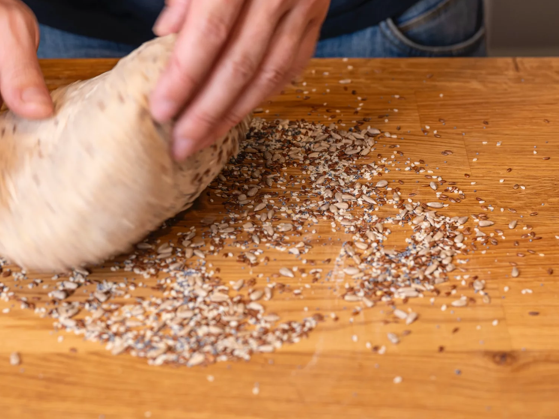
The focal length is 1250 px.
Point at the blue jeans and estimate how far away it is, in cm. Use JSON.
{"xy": [389, 37], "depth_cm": 102.6}
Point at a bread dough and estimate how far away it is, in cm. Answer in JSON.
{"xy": [89, 170], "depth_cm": 72.4}
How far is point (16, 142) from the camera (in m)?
0.763
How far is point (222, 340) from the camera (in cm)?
71.8
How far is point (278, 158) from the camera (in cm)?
87.0
